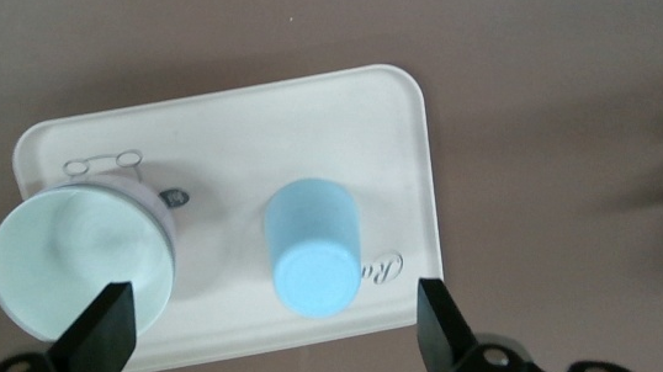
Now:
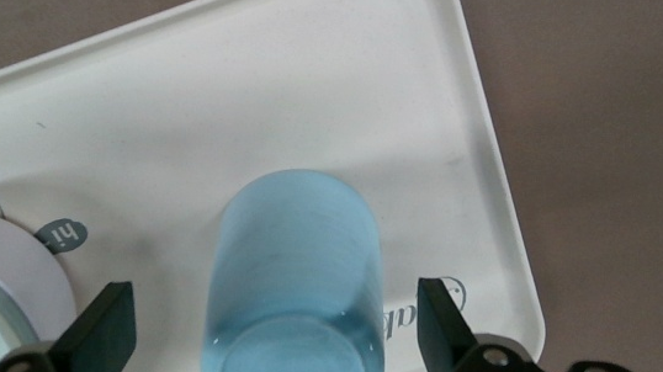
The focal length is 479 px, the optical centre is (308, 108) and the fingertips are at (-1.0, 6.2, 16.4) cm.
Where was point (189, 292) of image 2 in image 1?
[243, 240]
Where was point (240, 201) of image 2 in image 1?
[285, 192]
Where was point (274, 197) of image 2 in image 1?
[307, 192]
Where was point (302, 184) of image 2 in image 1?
[322, 187]
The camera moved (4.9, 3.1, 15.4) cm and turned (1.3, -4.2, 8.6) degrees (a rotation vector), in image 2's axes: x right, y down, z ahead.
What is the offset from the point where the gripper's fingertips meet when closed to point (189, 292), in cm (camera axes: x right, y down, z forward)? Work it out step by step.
In image 1: (243, 240)
Lens distortion: small
With the camera's turn undone = (243, 240) rotated by (-1.3, 4.2, -8.6) degrees = (299, 257)
Disparity in x = 299 - 189 = 110 px
Pixels from centre = 299 - 308 = -9 px
Depth = (focal length * move right - pixels from centre * move ahead) / disparity = (479 * 4.9 - (-9) * 15.4) / 110 = (2347.1 - (-138.6)) / 110 = 2485.7 / 110 = 22.6 cm
Right of the camera = (x - centre x) * depth / focal length = (189 - 308) * 22.6 / 479 = -5.6 cm
Down from the camera = (y - centre y) * depth / focal length = (292 - 108) * 22.6 / 479 = 8.7 cm
Offset = (right, down, depth) - fingertips = (-5.6, 8.7, 22.6) - (-1.0, 6.2, 16.4) = (-4.6, 2.5, 6.2) cm
Between the fingers? no
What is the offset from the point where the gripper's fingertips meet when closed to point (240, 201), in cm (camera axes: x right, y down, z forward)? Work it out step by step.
In image 1: (285, 192)
Lens distortion: small
With the camera's turn undone = (285, 192) rotated by (-1.3, 4.2, -8.6) degrees = (334, 203)
Disparity in x = 334 - 240 = 94 px
Pixels from centre = 334 - 308 = 26 px
Depth = (focal length * move right - pixels from centre * move ahead) / disparity = (479 * 4.9 - 26 * 15.4) / 94 = (2347.1 - 400.4) / 94 = 1946.7 / 94 = 20.7 cm
Right of the camera = (x - centre x) * depth / focal length = (240 - 308) * 20.7 / 479 = -2.9 cm
Down from the camera = (y - centre y) * depth / focal length = (201 - 108) * 20.7 / 479 = 4.0 cm
Offset = (right, down, depth) - fingertips = (-2.9, 4.0, 20.7) - (-1.0, 6.2, 16.4) = (-1.9, -2.2, 4.3) cm
Between the fingers? no
